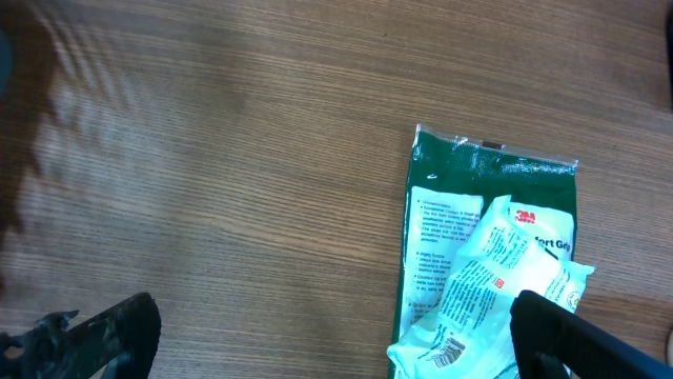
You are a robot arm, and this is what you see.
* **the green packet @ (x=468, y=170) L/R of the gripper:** right
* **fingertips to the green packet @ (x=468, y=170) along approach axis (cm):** 16.1
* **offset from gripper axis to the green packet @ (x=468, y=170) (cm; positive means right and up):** [9.6, -2.4]
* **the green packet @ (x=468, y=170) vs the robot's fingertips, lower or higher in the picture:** higher
